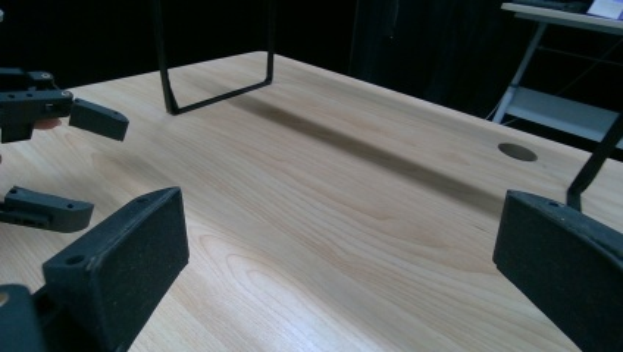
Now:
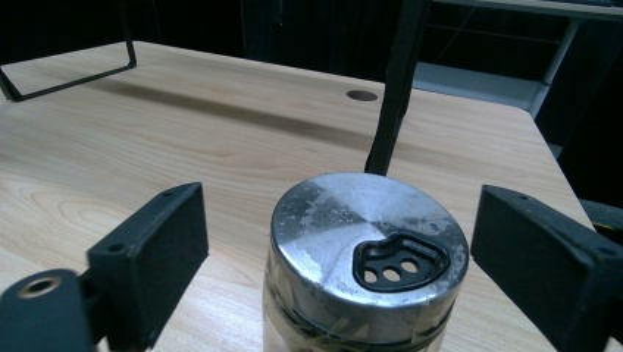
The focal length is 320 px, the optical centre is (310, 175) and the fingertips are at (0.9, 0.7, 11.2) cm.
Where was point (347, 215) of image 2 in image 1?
out of view
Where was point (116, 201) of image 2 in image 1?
[280, 264]
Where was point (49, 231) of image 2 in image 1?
[222, 292]
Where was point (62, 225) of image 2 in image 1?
[233, 287]
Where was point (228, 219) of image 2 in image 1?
[406, 318]
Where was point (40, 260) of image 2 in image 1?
[219, 333]
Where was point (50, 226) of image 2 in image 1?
[222, 286]
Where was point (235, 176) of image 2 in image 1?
[401, 252]
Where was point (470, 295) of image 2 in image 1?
out of view
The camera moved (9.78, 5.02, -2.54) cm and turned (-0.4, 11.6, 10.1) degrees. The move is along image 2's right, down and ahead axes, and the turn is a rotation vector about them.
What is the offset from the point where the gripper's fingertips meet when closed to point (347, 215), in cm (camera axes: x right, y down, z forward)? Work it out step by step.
Same point in image 1: out of view, so can't triangulate
Depth ≈ 9.1 cm
Right of the camera = (x - centre x) × depth / focal length = (347 - 310) × 9.1 / 320 = 1.1 cm
Down from the camera = (y - centre y) × depth / focal length = (215 - 175) × 9.1 / 320 = 1.1 cm
From the fingertips = (right, down, depth) - fingertips = (1.1, 1.1, 9.1) - (0.9, 0.7, 11.2) = (0.2, 0.4, -2.1) cm
If I closed now, would that point be between the fingertips? yes
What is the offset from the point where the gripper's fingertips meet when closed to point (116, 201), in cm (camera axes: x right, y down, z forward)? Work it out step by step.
Same point in image 1: (280, 264)
Lens distortion: small
Without the rotation = (280, 264) rotated by (0.4, -11.6, -10.1) degrees = (230, 275)
Shift in x = 230 - 116 = 114 px
Pixels from centre = 230 - 310 = -80 px
Depth = (focal length × move right - pixels from centre × move ahead) / shift = (320 × 9.78 - (-80) × (-2.54)) / 114 = (3129.6 - 203.2) / 114 = 2926.4 / 114 = 25.7 cm
Right of the camera = (x - centre x) × depth / focal length = (116 - 310) × 25.7 / 320 = -15.6 cm
Down from the camera = (y - centre y) × depth / focal length = (201 - 175) × 25.7 / 320 = 2.1 cm
From the fingertips = (right, down, depth) - fingertips = (-15.6, 2.1, 25.7) - (0.9, 0.7, 11.2) = (-16.5, 1.4, 14.5) cm
If I closed now, would that point be between the fingertips? no
